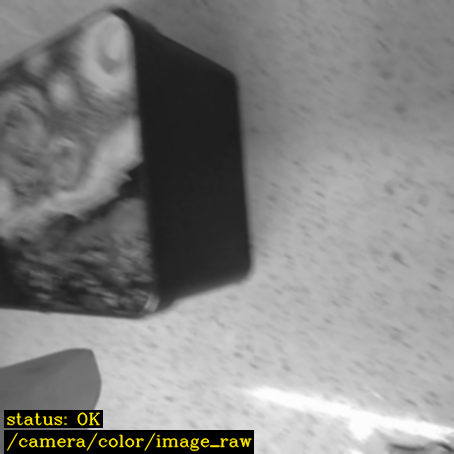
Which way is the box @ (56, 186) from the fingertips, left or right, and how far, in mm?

left: 106 mm

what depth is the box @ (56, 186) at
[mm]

175 mm

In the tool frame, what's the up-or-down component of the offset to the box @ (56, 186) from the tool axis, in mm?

up: 12 mm

